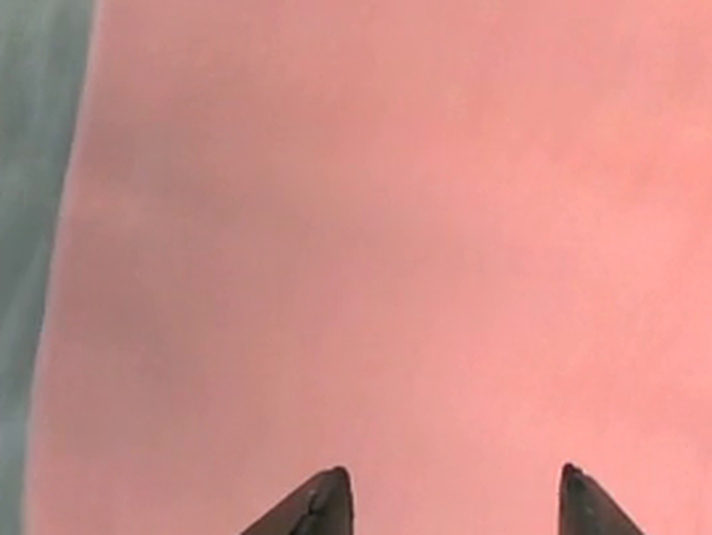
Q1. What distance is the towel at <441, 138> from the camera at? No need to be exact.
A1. 33 cm

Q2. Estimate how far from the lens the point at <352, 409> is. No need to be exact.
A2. 34 cm

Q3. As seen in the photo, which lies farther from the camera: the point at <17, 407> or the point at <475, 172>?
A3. the point at <17, 407>

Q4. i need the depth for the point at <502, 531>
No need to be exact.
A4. 31 cm

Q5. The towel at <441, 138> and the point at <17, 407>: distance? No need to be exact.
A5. 19 cm

